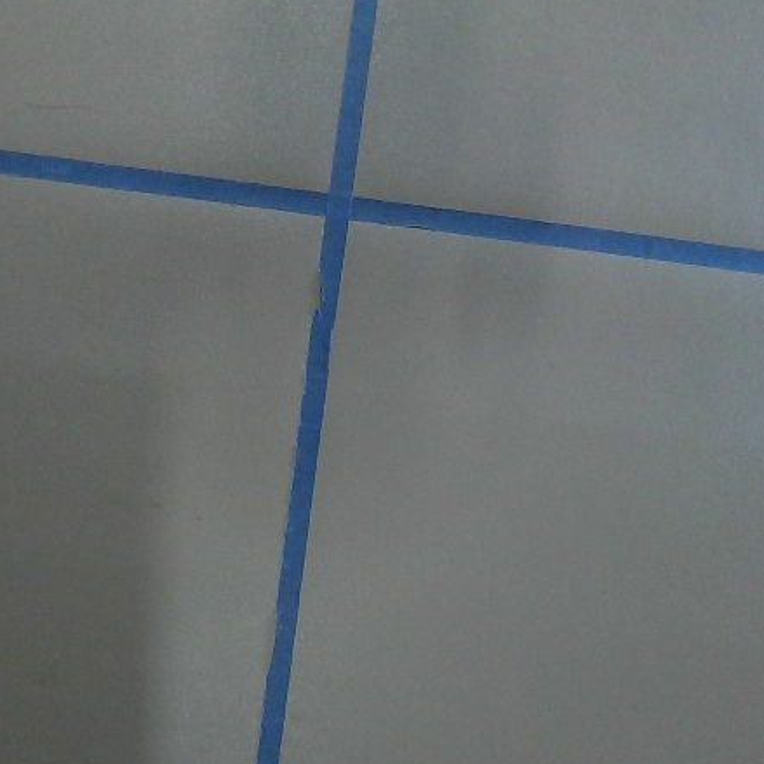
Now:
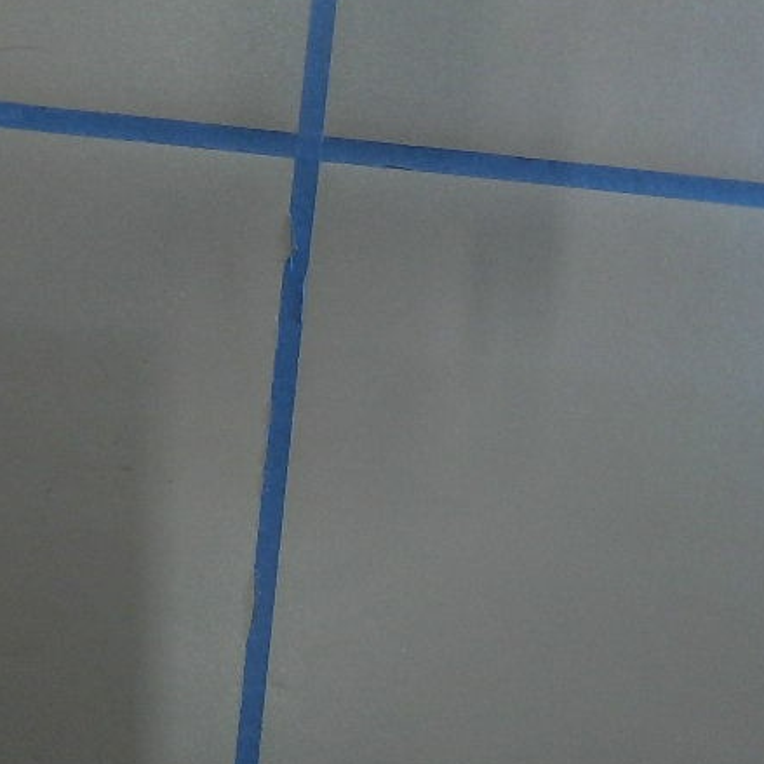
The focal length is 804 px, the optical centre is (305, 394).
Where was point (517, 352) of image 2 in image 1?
[531, 404]
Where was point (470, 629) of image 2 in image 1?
[481, 667]
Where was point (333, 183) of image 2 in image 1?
[361, 241]
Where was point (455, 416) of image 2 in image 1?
[471, 463]
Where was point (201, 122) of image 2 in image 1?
[238, 181]
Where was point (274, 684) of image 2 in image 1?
[291, 717]
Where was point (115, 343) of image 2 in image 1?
[150, 386]
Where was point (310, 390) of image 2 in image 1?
[334, 435]
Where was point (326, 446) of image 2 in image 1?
[348, 489]
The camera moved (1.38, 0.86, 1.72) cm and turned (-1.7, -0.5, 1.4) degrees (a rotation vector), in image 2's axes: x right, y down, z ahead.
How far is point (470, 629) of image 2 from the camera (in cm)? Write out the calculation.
Same point in image 1: (481, 667)
Lens distortion: small
Corrected for the turn = (481, 667) rotated by (1.7, 0.5, -1.4) degrees = (493, 637)
Disparity in x = 493 - 470 = 23 px
Pixels from centre = 493 - 305 = 188 px
Depth = (focal length * move right - pixels from centre * move ahead) / disparity = (804 * 1.38 - 188 * 1.72) / 23 = (1109.52 - 323.36) / 23 = 786.16 / 23 = 34.2 cm
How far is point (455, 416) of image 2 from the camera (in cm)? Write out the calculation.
Same point in image 1: (471, 463)
Lens distortion: small
Corrected for the turn = (471, 463) rotated by (1.7, 0.5, -1.4) degrees = (479, 435)
Disparity in x = 479 - 455 = 24 px
Pixels from centre = 479 - 305 = 174 px
Depth = (focal length * move right - pixels from centre * move ahead) / disparity = (804 * 1.38 - 174 * 1.72) / 24 = (1109.52 - 299.28) / 24 = 810.24 / 24 = 33.8 cm
